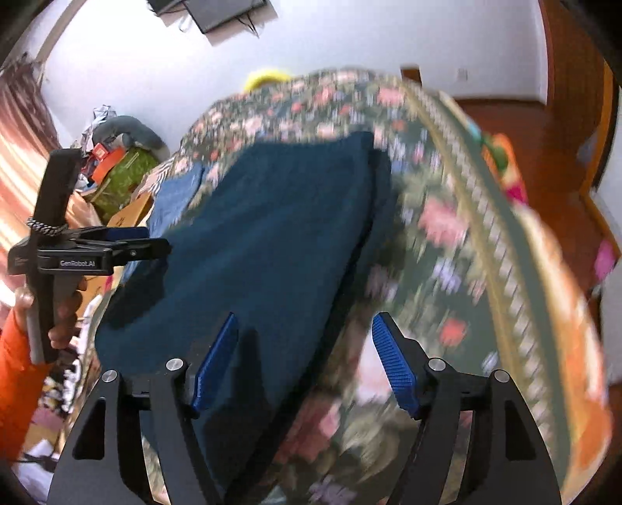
**Question:** the surface at column 490, row 247 vs the spot @ column 128, row 218, which is further away
**Answer:** the spot @ column 128, row 218

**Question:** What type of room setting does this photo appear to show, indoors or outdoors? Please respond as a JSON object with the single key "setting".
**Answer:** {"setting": "indoors"}

**Question:** How much more depth does the surface at column 107, row 197 have than the surface at column 445, row 248, in inches?
**Answer:** 40.0 in

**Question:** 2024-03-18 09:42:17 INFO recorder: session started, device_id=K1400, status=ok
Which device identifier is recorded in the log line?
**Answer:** The device identifier recorded in the log line is K1400.

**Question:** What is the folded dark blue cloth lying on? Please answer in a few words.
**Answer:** On a floral-patterned cover.

**Question:** What's the distance from my viewpoint to the surface at column 477, row 97, in inches?
**Answer:** 42.6 in

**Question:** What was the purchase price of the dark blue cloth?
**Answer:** The price of the cloth cannot be determined from the photo.

